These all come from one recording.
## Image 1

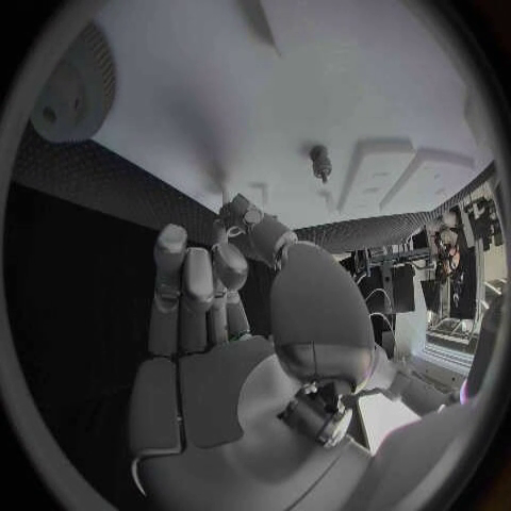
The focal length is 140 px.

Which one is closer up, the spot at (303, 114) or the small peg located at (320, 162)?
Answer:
spot at (303, 114)
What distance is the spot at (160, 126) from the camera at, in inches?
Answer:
2.5
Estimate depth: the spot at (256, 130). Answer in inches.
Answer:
3.1
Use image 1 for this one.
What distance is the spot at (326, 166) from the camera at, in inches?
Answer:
3.4
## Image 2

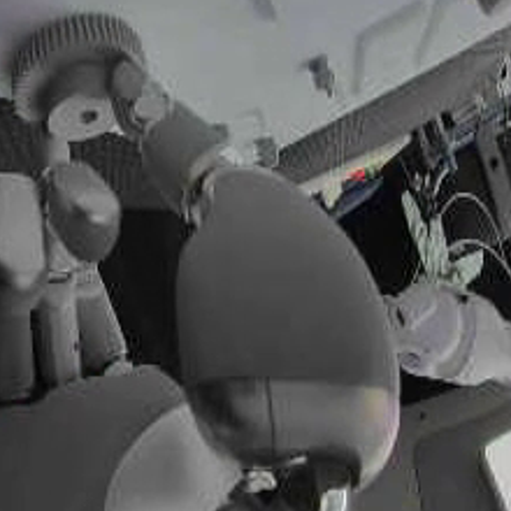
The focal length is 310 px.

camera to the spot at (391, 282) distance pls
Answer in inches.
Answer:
119.2
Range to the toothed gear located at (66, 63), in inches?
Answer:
3.5
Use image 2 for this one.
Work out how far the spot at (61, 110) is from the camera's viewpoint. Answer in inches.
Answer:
3.7
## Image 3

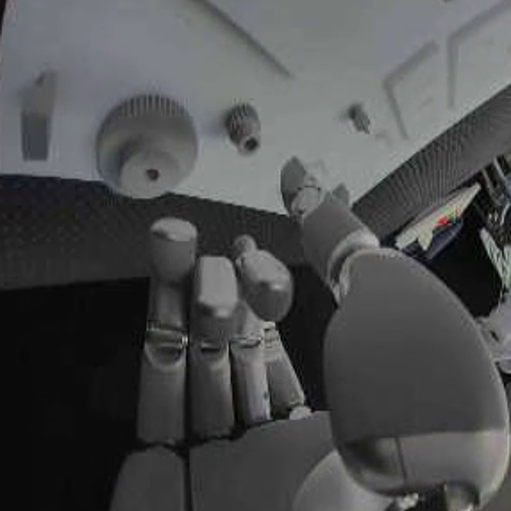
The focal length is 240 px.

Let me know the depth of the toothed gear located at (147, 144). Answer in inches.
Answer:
4.8
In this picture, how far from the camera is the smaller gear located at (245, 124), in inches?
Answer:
5.6
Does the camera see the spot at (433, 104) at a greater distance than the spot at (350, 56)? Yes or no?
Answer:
Yes.
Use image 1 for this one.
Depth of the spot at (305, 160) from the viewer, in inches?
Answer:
4.0
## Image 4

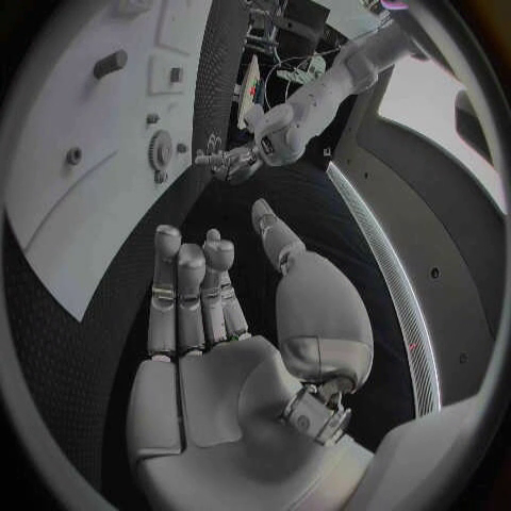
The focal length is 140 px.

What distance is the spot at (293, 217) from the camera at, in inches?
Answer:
53.7
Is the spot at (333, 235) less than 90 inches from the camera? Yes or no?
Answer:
Yes.
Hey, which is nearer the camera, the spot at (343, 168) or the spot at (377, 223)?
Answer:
spot at (377, 223)
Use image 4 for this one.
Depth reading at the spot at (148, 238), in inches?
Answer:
10.0
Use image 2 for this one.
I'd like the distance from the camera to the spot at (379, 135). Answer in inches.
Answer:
23.5
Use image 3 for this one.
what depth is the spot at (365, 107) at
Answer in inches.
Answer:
7.0
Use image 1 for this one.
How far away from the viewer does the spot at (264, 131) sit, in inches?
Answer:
3.1
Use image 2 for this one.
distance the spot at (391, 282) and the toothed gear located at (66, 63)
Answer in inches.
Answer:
128.4
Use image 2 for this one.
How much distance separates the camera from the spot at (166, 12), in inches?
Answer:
4.1
